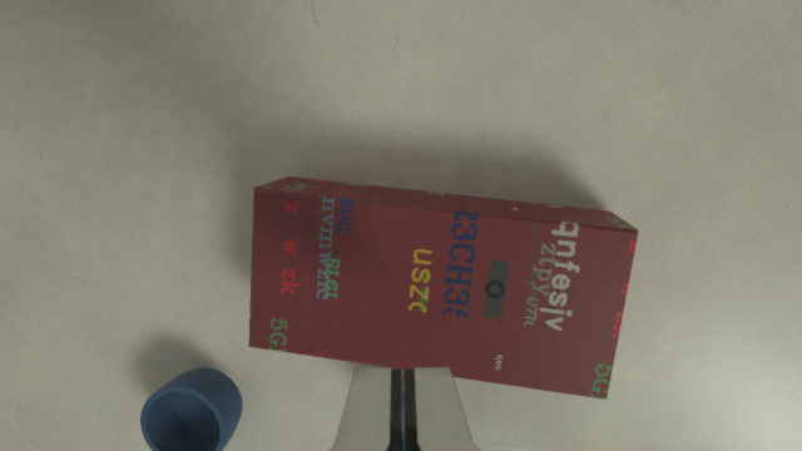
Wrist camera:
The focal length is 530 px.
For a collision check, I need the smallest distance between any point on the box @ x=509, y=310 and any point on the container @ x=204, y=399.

3.4 centimeters

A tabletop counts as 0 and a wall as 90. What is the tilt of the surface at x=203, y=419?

0 deg

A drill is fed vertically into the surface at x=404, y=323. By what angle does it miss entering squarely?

0 deg

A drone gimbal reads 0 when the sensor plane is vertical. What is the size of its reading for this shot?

76 deg

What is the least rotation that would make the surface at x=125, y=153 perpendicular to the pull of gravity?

0 deg

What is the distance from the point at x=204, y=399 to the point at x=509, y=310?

11.1 centimeters

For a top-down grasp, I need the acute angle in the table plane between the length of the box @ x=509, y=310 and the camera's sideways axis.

5 deg

